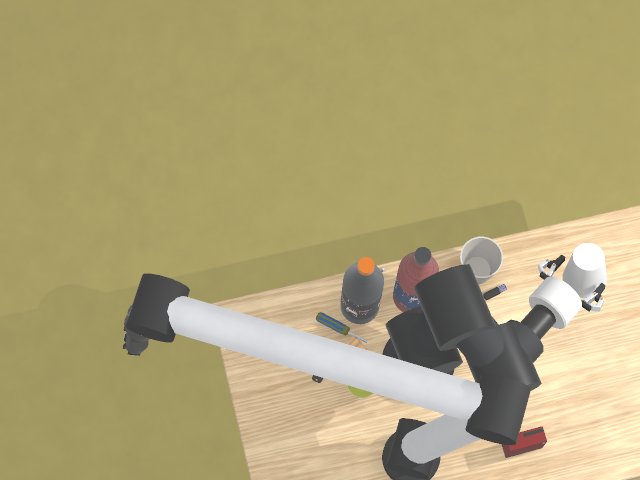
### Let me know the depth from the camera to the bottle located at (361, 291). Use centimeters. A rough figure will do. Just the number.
364

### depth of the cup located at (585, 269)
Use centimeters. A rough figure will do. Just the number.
352

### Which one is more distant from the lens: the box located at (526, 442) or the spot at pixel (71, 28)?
spot at pixel (71, 28)

